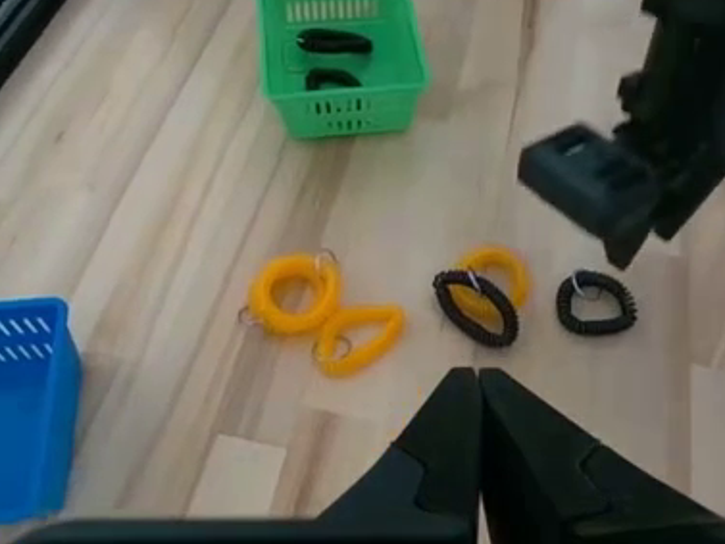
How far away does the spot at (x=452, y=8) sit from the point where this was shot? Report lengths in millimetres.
~555 millimeters
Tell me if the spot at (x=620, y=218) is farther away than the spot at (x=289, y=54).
No
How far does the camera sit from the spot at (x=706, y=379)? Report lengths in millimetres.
~371 millimeters
